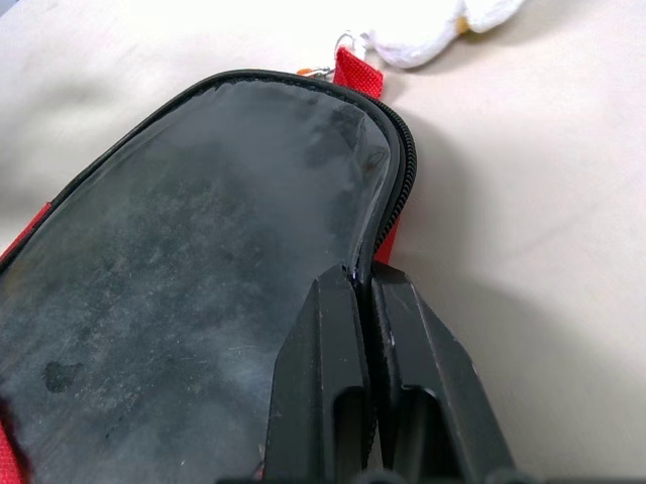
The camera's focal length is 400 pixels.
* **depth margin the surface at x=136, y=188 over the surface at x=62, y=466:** 54 mm
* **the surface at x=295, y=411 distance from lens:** 59 mm
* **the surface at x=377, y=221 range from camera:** 93 mm
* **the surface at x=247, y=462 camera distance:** 88 mm
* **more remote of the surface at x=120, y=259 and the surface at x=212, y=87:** the surface at x=212, y=87
